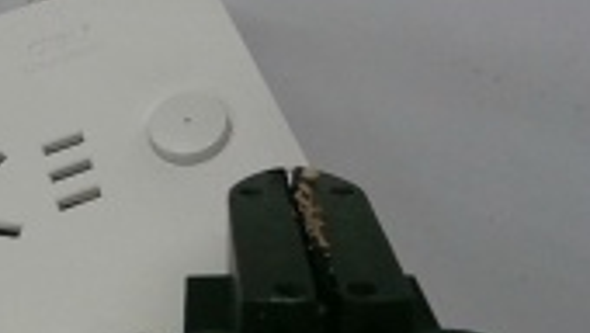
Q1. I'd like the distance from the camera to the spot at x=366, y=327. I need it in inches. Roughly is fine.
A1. 3in

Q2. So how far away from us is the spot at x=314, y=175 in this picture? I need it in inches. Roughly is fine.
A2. 4in

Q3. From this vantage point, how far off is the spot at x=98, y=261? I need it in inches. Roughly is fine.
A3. 5in

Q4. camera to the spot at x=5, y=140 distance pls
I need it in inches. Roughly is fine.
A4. 5in

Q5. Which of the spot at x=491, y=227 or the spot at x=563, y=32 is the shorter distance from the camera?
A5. The spot at x=491, y=227

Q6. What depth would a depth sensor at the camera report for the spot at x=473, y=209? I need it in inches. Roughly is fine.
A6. 6in

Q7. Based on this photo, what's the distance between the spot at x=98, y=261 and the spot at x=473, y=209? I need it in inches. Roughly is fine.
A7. 3in

